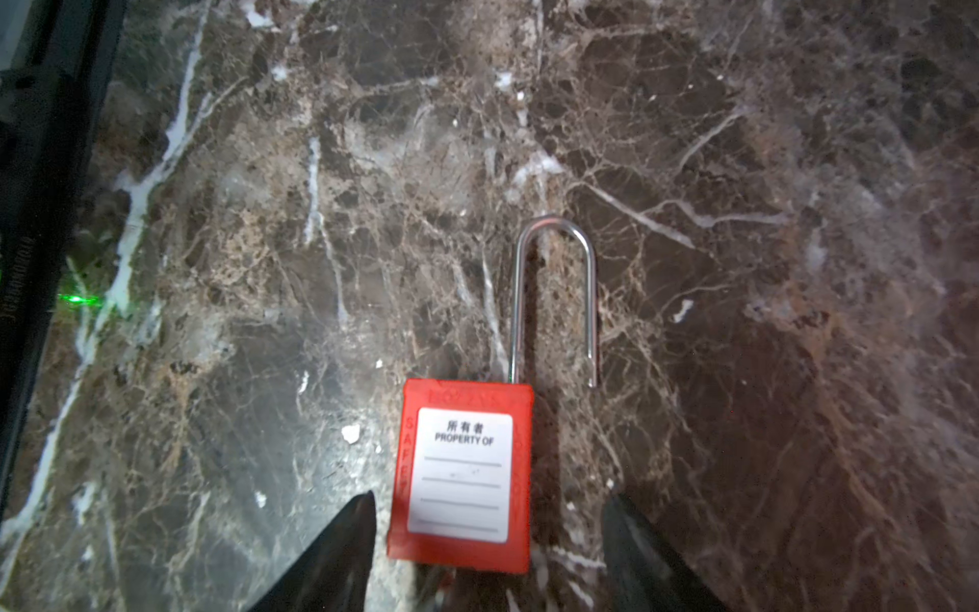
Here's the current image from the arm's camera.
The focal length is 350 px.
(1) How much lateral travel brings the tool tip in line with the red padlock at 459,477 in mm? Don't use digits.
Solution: Six millimetres left.
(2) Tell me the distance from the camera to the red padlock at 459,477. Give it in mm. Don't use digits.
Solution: Ninety-seven millimetres.
